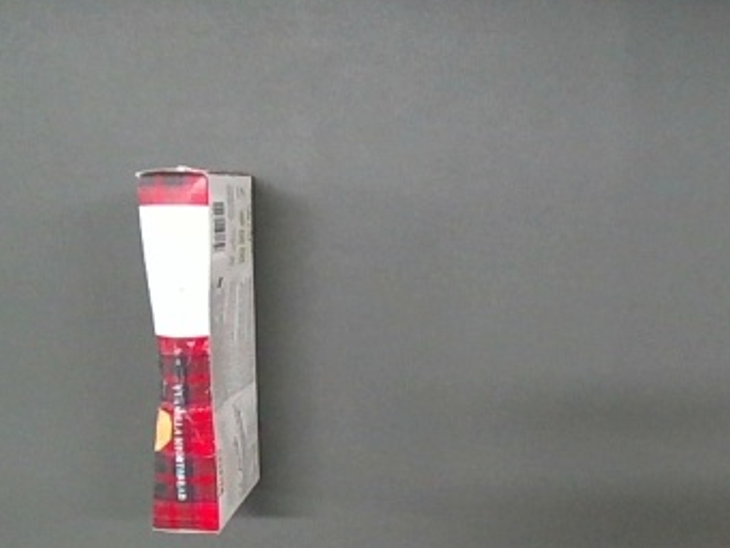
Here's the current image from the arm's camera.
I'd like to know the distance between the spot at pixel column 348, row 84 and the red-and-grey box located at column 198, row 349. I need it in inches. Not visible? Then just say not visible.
7.4
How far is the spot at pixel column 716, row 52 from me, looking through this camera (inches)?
19.8
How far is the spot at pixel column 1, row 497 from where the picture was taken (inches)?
22.8
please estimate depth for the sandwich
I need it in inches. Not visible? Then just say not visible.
not visible
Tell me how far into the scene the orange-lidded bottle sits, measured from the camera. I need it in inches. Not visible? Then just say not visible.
not visible
